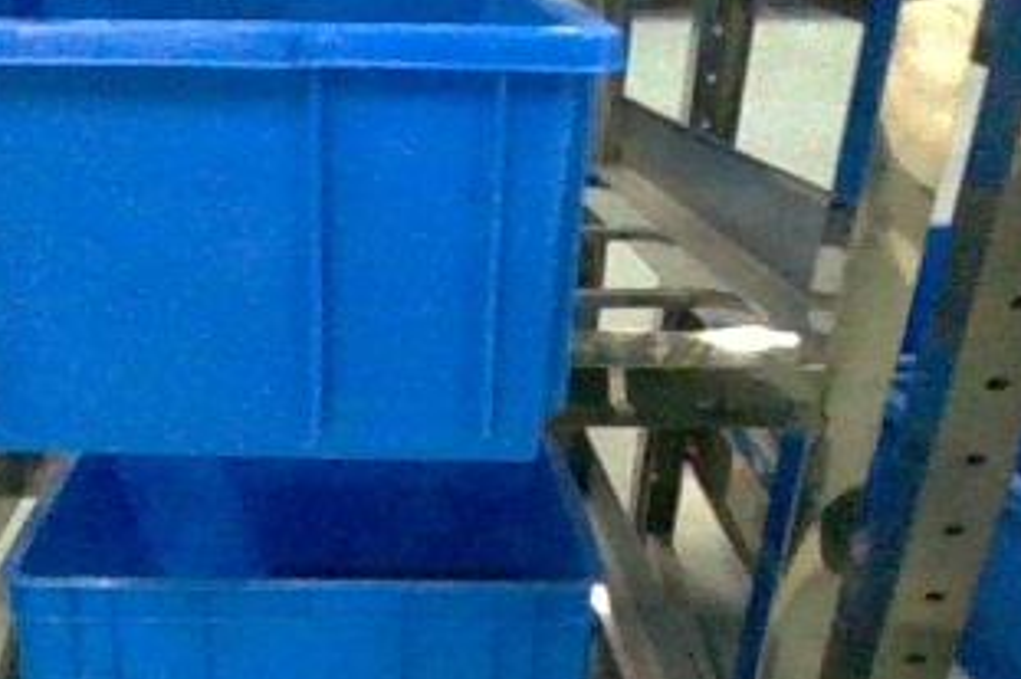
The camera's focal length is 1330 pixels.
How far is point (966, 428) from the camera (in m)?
0.747
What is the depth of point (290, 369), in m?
0.515
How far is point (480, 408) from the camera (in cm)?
52.0
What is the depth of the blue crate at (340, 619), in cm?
93.2
